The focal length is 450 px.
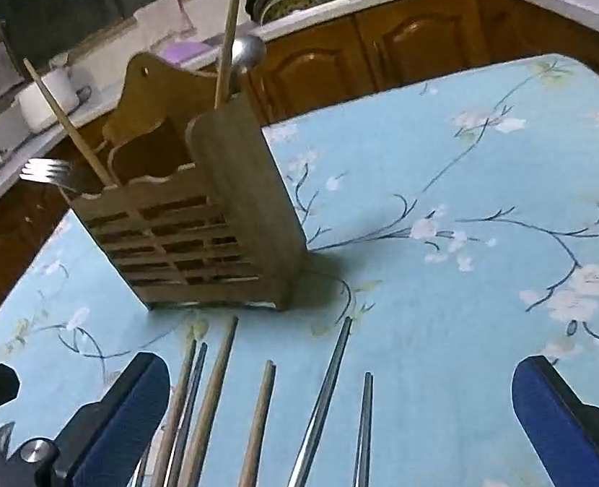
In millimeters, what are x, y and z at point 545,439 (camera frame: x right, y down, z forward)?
(55, 45, 83)

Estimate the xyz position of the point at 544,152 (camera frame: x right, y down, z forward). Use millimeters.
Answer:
(198, -74, 317)

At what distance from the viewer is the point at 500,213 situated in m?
0.28

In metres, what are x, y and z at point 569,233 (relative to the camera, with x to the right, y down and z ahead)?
(0.168, -0.005, 0.242)

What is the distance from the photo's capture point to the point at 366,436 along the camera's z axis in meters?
0.20

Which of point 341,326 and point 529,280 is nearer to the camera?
point 529,280

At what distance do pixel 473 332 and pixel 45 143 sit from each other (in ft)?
4.91

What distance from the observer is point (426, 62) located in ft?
3.83

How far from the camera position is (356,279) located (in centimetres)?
29.2

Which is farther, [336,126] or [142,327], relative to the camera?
[336,126]

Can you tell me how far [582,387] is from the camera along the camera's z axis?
0.17 m

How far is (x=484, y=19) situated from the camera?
1038mm

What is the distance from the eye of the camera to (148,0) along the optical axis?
176.4 cm

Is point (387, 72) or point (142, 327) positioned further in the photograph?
point (387, 72)

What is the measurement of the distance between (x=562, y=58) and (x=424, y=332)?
42.8 centimetres

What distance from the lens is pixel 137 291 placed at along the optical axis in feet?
1.15

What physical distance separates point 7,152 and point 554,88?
1.84 m

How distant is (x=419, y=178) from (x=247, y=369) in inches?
8.18

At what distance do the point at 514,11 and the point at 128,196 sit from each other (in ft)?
2.87

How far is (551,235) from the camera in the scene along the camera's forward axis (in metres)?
0.25

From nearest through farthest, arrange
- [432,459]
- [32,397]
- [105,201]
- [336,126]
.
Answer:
[432,459], [105,201], [32,397], [336,126]

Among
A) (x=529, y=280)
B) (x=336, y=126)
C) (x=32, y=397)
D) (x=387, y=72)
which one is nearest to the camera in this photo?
(x=529, y=280)

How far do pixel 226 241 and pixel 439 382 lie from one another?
0.15 metres
